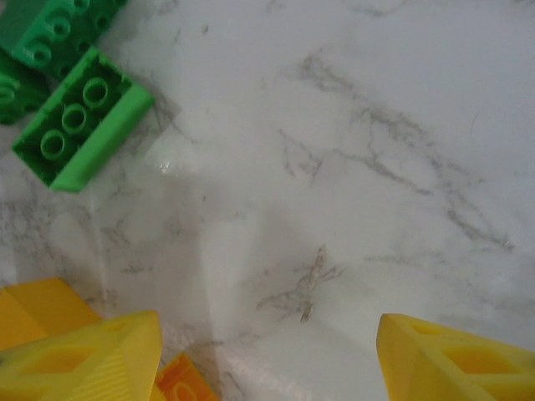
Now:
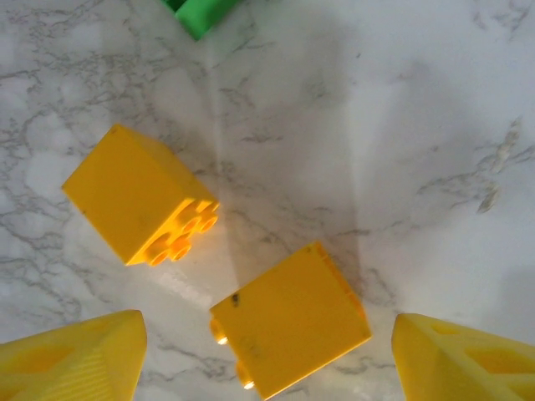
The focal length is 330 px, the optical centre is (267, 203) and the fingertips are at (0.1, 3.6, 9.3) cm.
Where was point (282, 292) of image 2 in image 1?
out of view
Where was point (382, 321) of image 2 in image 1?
out of view
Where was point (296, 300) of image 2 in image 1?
out of view
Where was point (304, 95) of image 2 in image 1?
[166, 232]
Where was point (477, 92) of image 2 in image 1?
[293, 225]
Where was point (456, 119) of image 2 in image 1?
[279, 248]
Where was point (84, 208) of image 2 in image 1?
out of view
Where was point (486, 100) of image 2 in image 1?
[300, 232]
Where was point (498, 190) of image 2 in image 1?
[313, 303]
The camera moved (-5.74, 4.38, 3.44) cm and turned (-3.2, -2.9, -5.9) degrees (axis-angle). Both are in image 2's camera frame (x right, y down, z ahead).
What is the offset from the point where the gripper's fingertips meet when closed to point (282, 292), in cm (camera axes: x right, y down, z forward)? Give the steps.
Match in image 1: out of view, so can't triangulate
Depth by eye ≈ 10.5 cm
Right of the camera = (x - centre x) × depth / focal length = (282 - 267) × 10.5 / 330 = 0.5 cm
Down from the camera = (y - centre y) × depth / focal length = (292 - 203) × 10.5 / 330 = 2.8 cm
Offset = (right, down, depth) - fingertips = (0.5, 2.8, 10.5) - (0.1, 3.6, 9.3) = (0.4, -0.8, 1.2) cm
Would the fingertips close on that exact spot? maybe
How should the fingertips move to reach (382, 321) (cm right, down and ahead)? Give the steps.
Match in image 1: out of view, so can't triangulate
Depth by eye ≈ 12.0 cm
Right of the camera = (x - centre x) × depth / focal length = (382 - 267) × 12.0 / 330 = 4.2 cm
Down from the camera = (y - centre y) × depth / focal length = (321 - 203) × 12.0 / 330 = 4.3 cm
Offset = (right, down, depth) - fingertips = (4.2, 4.3, 12.0) - (0.1, 3.6, 9.3) = (4.1, 0.7, 2.7) cm
Would the fingertips close on that exact spot? no
